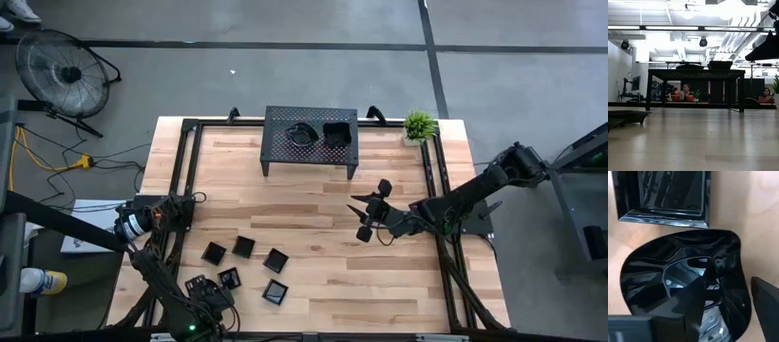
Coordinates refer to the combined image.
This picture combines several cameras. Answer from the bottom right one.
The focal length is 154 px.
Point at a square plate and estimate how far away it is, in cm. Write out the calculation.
Location: (666, 195)
Opposite edges: (616, 199), (708, 199)
Apparent size = 708 − 616 = 92 px
Actual size ≈ 5.9 cm
Depth = focal length × actual size / apparent size = 154 × 5.9 / 92 = 9.9 cm
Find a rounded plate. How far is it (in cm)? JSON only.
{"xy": [682, 275], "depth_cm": 10.1}
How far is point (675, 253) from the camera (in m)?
0.10
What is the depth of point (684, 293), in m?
0.08
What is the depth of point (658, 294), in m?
0.10
